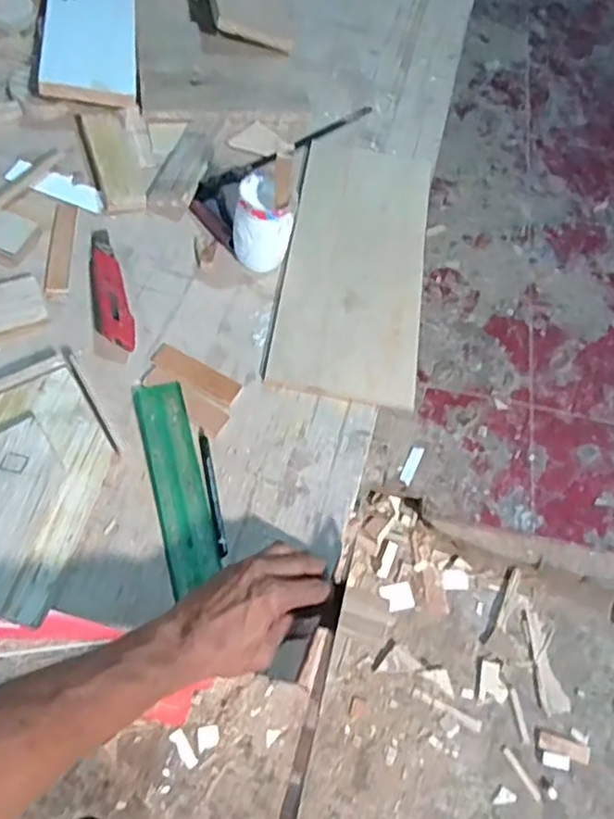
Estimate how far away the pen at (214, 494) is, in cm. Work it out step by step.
Edges: (202, 429), (224, 558)
Real size across the view ≈ 12.2 cm
Size in pixels = √((224 − 202)² + (558 − 429)²) = 131 px
Focal length ≈ 640 px
Distance from the camera = focal length × real size ÷ size in pixels = 640 × 12.2 ÷ 131 = 59.6 cm
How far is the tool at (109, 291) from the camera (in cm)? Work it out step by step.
Edges: (103, 229), (121, 349)
Real size across the view ≈ 12.9 cm
Size in pixels = √((121 − 103)² + (349 − 229)²) = 121 px
Distance from the camera = focal length × real size ÷ size in pixels = 640 × 12.9 ÷ 121 = 68.2 cm
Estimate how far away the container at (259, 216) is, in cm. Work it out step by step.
Edges: (270, 176), (254, 272)
Real size across the view ≈ 10.5 cm
Size in pixels = √((270 − 254)² + (272 − 176)²) = 97 px
Distance from the camera = focal length × real size ÷ size in pixels = 640 × 10.5 ÷ 97 = 69.3 cm
